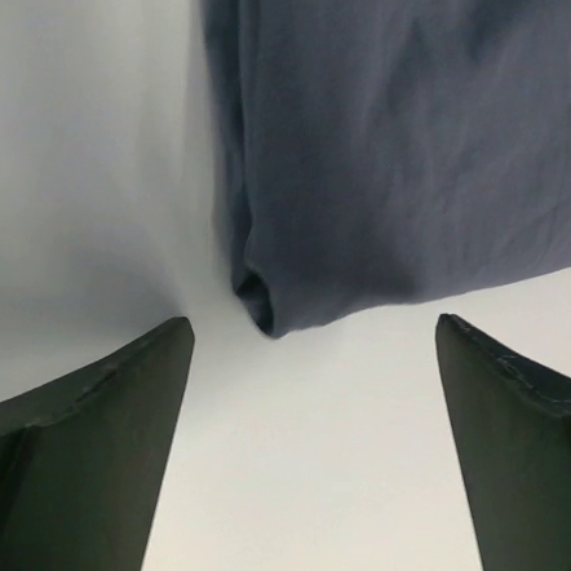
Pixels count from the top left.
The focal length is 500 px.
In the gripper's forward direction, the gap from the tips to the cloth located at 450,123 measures 5.8 cm.
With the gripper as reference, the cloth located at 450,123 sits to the right.
